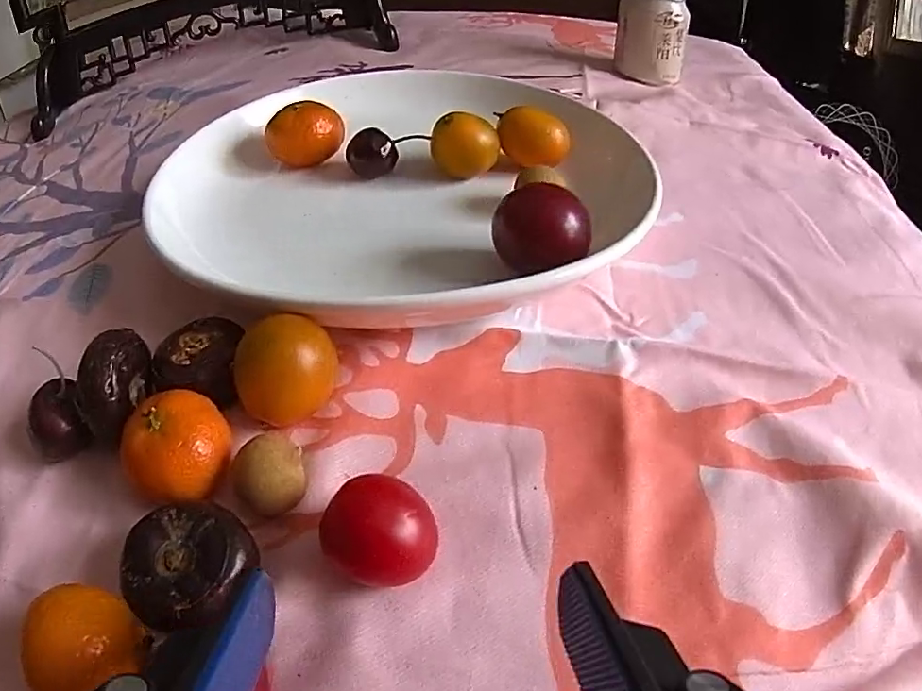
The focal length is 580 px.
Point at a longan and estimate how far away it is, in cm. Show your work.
Position in the image: (269, 474)
Opposite edges: (242, 445), (300, 502)
Apparent span = √((300 - 242)² + (502 - 445)²) = 81 px
True span ≈ 2.5 cm
Depth = focal length × true span / apparent span = 580 × 2.5 / 81 = 17.9 cm
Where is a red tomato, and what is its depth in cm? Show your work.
Position in the image: (378, 529)
Opposite edges: (333, 496), (429, 569)
Apparent span = √((429 - 333)² + (569 - 496)²) = 121 px
True span ≈ 3.3 cm
Depth = focal length × true span / apparent span = 580 × 3.3 / 121 = 15.8 cm
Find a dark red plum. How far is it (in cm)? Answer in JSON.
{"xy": [540, 227], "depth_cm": 21.5}
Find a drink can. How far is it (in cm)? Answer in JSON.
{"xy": [654, 35], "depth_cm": 38.9}
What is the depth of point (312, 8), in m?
0.503
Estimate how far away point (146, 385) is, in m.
0.189
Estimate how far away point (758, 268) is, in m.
0.246
